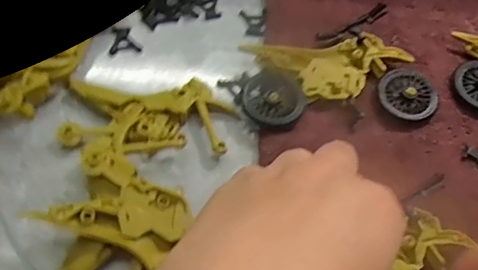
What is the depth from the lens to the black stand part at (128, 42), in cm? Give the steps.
Edges: (109, 50), (141, 50)
Real size parallel to the image plane ≈ 2.1 cm
Size in the image = 141 - 109 = 32 px
Focal length ≈ 510 px
Depth = focal length × real size / size in the image = 510 × 2.1 / 32 = 33.5 cm
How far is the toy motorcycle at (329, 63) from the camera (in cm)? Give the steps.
Edges: (239, 47), (437, 105)
Real size parallel to the image plane ≈ 12.6 cm
Size in the image = √((437 - 239)² + (105 - 47)²) = 206 px
Depth = focal length × real size / size in the image = 510 × 12.6 / 206 = 31.2 cm
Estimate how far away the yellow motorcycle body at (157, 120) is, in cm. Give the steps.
Edges: (58, 140), (224, 142)
Real size parallel to the image plane ≈ 9.5 cm
Size in the image = √((224 - 58)² + (142 - 140)²) = 166 px
Depth = focal length × real size / size in the image = 510 × 9.5 / 166 = 29.2 cm
